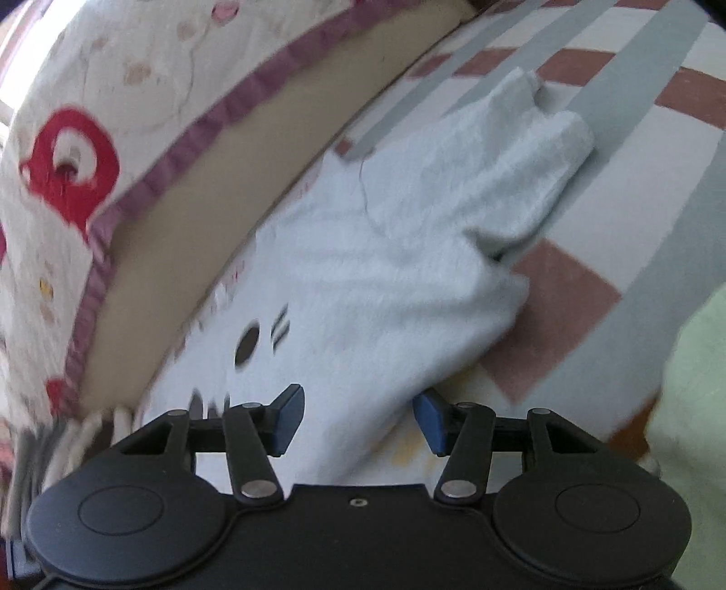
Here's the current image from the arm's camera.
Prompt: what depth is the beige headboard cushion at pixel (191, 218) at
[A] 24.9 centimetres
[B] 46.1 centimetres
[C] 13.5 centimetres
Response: B

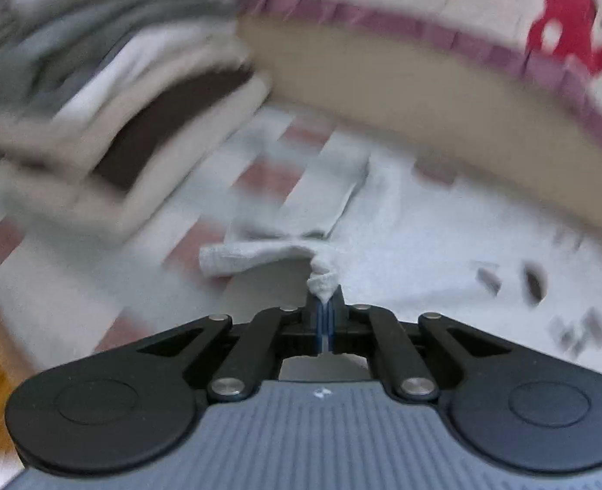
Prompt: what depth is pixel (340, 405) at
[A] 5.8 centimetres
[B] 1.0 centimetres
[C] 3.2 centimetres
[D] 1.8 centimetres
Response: A

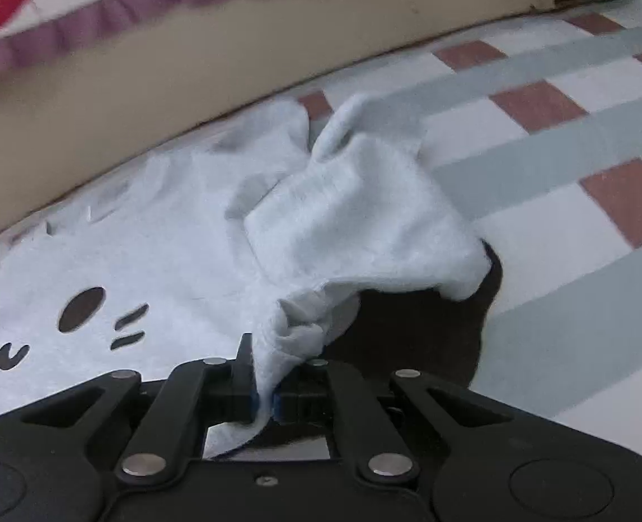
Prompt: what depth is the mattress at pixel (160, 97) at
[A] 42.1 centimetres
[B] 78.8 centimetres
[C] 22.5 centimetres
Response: A

